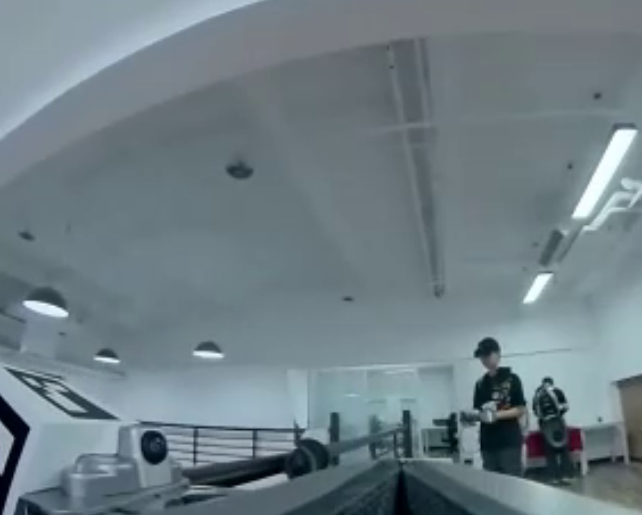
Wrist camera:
camera to pixel (x=315, y=151) distance pls
In m, please.
Somewhere near 3.2 meters.
camera to pixel (x=506, y=39) distance pls
In m, please.
Somewhere near 2.0 meters.
camera to pixel (x=599, y=306) distance pls
In m, please.
Somewhere near 4.9 meters.
camera to pixel (x=606, y=491) distance pls
In m, please.
Somewhere near 2.8 meters.
camera to pixel (x=595, y=404) distance pls
In m, please.
Somewhere near 4.5 meters.
camera to pixel (x=322, y=185) distance pls
In m, please.
Somewhere near 3.7 meters.
How far back from the lens is pixel (x=570, y=233) in m?
Depth: 3.0 meters.
Distance of pixel (x=315, y=151) relative to pixel (x=595, y=404) in m?
~6.2 meters
